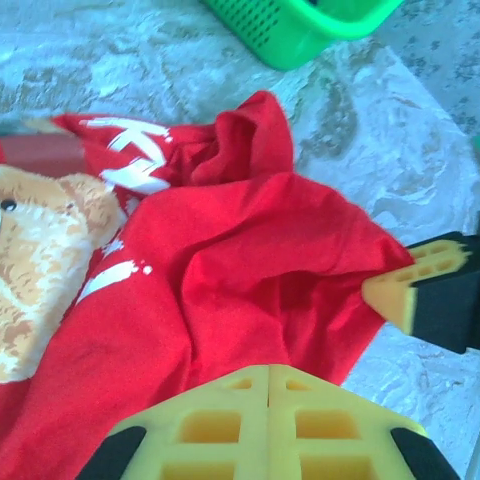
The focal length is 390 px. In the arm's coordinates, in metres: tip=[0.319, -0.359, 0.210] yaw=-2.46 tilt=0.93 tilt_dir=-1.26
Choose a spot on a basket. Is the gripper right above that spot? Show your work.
Basket: pixel (287, 32)
Spot straight below the gripper: (151, 397)
Gap right in the picture ≈ 0.083 m
Gap up in the picture ≈ 0.306 m
Picture right, in the arm's axes = (cos(yaw), sin(yaw)) = (cos(-2.46), sin(-2.46)) = (-0.777, -0.630)
Picture up, in the arm's axes = (-sin(yaw), cos(yaw)) = (0.630, -0.777)
Move = gap right · picture right + gap up · picture up = 0.083 · (-0.777, -0.630) + 0.306 · (0.630, -0.777) = (0.128, -0.290) m
Target = tip + move = (0.319, -0.359) + (0.128, -0.290) = (0.447, -0.649) m
Distance to move = √(0.128² + (-0.290)²) = 0.317 m
Lined up (within 0.02 m)? 0.317 ≥ 0.02, so no
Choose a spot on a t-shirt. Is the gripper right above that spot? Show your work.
T-shirt: pixel (129, 260)
Spot straight below the gripper: (151, 397)
Gap right in the picture ≈ -0.023 m
Gap up in the picture ≈ 0.073 m
Picture right, in the arm's axes = (cos(yaw), sin(yaw)) = (cos(-2.46), sin(-2.46)) = (-0.777, -0.630)
Picture up, in the arm's axes = (-sin(yaw), cos(yaw)) = (0.630, -0.777)
Move = gap right · picture right + gap up · picture up = -0.023 · (-0.777, -0.630) + 0.073 · (0.630, -0.777) = (0.064, -0.042) m
Target = tip + move = (0.319, -0.359) + (0.064, -0.042) = (0.383, -0.401) m
Distance to move = √(0.064² + (-0.042)²) = 0.077 m
Lined up (within 0.02 m)? 0.077 ≥ 0.02, so no
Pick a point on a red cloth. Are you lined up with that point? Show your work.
Red cloth: pixel (260, 255)
Spot straight below the gripper: (151, 397)
Gap right in the picture ≈ 0.054 m
Gap up in the picture ≈ 0.085 m
Picture right, in the arm's axes = (cos(yaw), sin(yaw)) = (cos(-2.46), sin(-2.46)) = (-0.777, -0.630)
Picture up, in the arm's axes = (-sin(yaw), cos(yaw)) = (0.630, -0.777)
Move = gap right · picture right + gap up · picture up = 0.054 · (-0.777, -0.630) + 0.085 · (0.630, -0.777) = (0.012, -0.100) m
Target = tip + move = (0.319, -0.359) + (0.012, -0.100) = (0.331, -0.459) m
Distance to move = √(0.012² + (-0.100)²) = 0.101 m
Lined up (within 0.02 m)? 0.101 ≥ 0.02, so no
